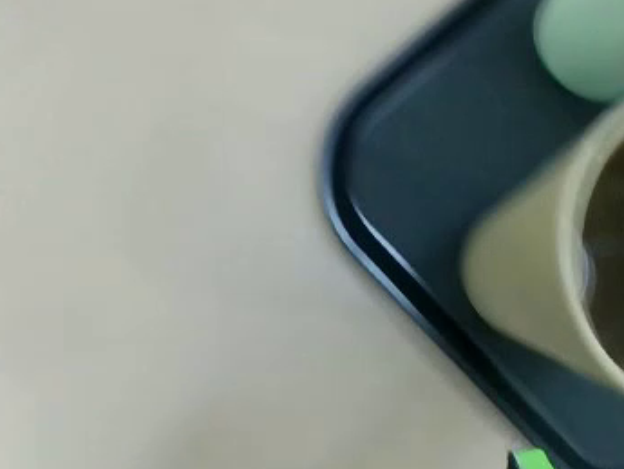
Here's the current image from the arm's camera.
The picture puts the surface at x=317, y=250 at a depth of 30.5 cm.
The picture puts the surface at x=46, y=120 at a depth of 30.8 cm.
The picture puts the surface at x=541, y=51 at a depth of 30.3 cm.
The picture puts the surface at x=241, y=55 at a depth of 31.0 cm.
